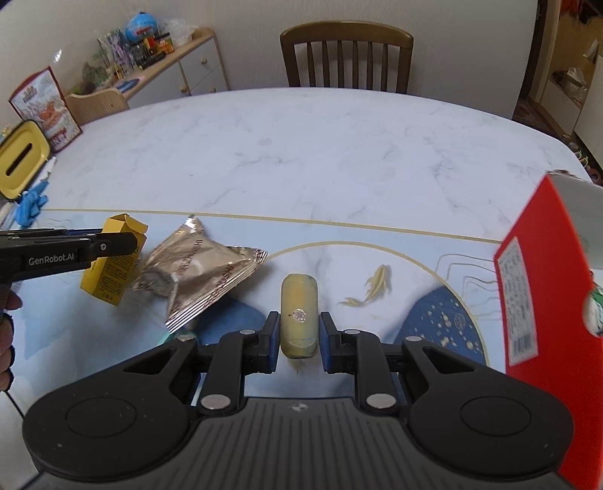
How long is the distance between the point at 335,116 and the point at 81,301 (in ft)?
1.357

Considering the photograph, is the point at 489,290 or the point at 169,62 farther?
the point at 169,62

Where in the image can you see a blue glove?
(31,205)

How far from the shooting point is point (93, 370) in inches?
7.93

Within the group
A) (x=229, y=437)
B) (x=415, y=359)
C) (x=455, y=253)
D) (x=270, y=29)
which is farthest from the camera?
(x=270, y=29)

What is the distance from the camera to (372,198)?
28.0cm

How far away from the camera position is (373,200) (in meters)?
0.279

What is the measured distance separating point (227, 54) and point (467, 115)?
1.010 metres

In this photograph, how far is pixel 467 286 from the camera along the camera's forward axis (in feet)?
0.703

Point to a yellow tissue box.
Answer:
[23, 158]

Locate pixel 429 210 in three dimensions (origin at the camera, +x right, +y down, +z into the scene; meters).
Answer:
(0.133, -0.042, 0.264)

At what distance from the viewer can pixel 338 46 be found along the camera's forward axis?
0.802 meters

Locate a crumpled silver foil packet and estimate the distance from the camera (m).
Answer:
[203,270], 0.209 m

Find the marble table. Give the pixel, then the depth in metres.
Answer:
(302, 150), 0.336 metres

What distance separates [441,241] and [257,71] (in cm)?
110.9

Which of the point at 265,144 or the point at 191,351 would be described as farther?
the point at 265,144

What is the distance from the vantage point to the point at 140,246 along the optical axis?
22.4 centimetres

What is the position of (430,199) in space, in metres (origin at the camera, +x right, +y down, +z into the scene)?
(0.139, -0.055, 0.272)

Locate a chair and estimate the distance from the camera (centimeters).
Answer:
(346, 32), 72.9 centimeters

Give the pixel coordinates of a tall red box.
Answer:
[543, 301]

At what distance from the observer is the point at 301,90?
43.7 centimetres

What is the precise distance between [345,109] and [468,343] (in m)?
0.357

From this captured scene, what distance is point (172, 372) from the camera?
0.214 ft
